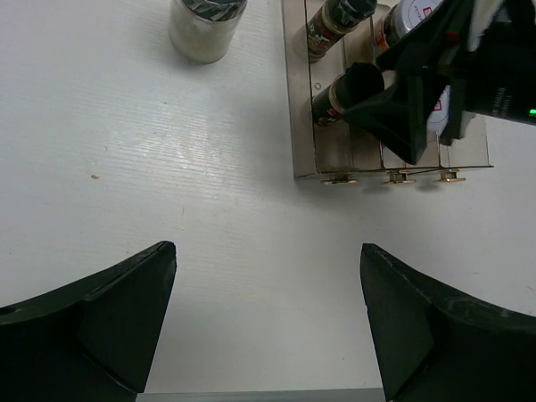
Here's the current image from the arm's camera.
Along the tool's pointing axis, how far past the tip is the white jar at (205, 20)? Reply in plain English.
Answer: Something like 22.6 centimetres.
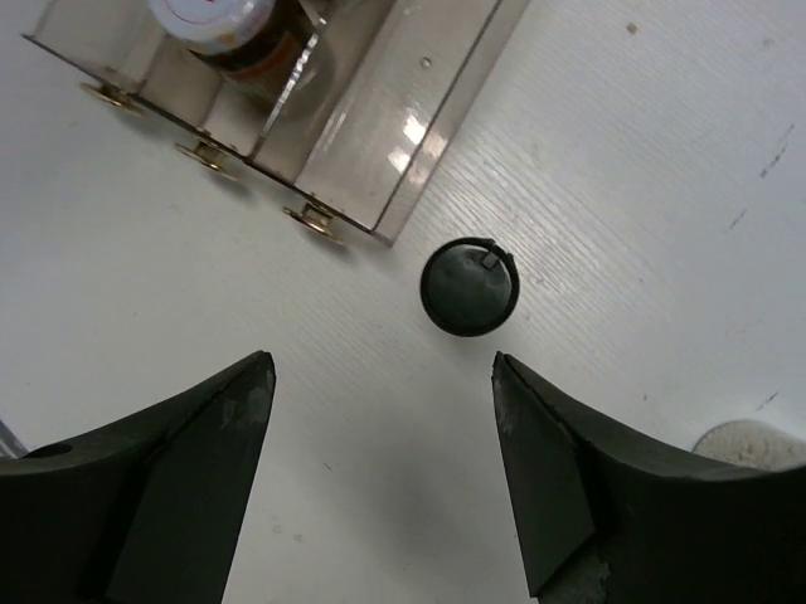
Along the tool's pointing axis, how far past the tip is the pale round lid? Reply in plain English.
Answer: Something like 16.2 centimetres.
